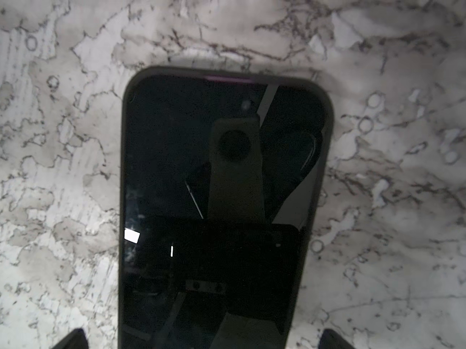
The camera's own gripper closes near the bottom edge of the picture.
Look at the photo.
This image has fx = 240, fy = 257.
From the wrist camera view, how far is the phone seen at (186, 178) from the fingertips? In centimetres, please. 6.1 cm
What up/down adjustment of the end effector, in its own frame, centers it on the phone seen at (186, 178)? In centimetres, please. 5.5 cm up
